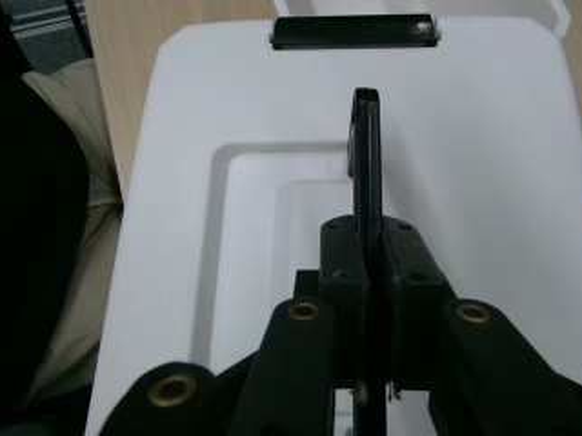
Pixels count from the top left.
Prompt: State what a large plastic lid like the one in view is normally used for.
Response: Covering a storage container

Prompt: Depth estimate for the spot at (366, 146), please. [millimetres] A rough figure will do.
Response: 98 mm

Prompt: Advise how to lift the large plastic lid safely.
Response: Release any clips holding it, then lift it slowly and evenly so it doesn't bend.

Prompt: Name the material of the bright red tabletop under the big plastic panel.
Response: The tabletop isn't red; it is light tan with a wood-like look.

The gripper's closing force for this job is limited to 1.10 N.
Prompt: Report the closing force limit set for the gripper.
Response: 1.10 N

